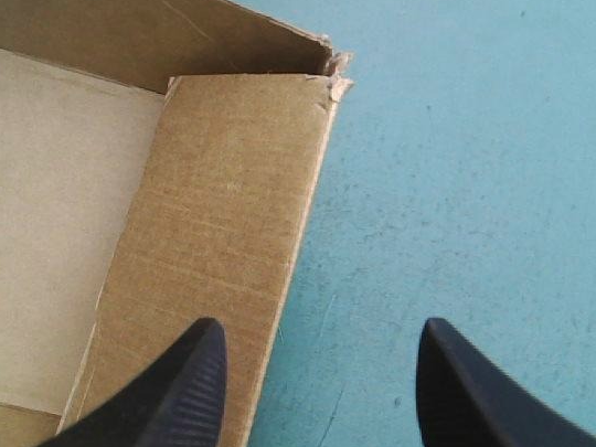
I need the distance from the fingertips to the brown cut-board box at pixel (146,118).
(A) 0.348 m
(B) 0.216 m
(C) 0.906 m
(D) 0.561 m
B
